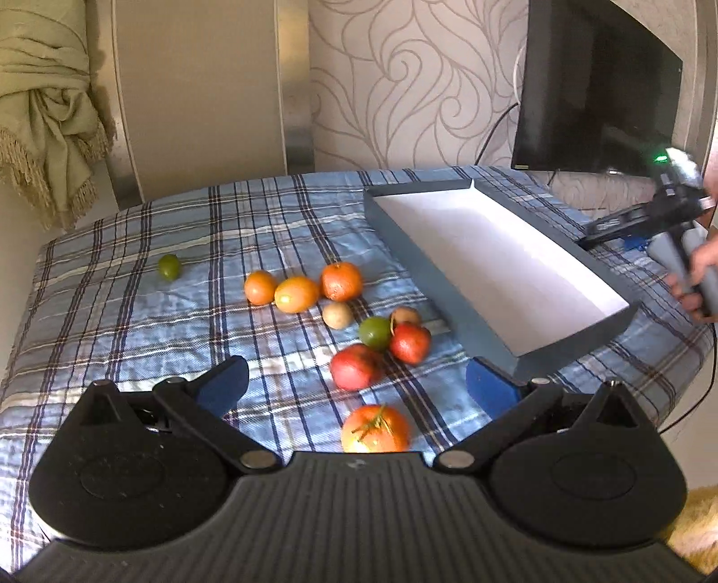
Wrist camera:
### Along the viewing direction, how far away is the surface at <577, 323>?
10.7 in.

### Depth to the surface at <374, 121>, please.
24.6 in.

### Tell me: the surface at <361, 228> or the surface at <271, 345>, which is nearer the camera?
The surface at <271, 345>.

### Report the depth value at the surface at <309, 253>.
14.5 in.

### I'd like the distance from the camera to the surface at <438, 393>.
8.5 in.

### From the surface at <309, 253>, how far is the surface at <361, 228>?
3.2 in.

